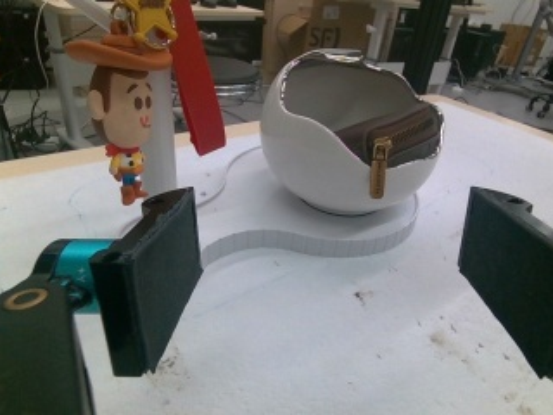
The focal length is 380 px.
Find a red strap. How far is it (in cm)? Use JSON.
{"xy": [190, 70], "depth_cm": 18.8}
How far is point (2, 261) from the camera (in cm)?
22.0
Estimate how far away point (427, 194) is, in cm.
35.9
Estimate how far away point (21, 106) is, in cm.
182.0
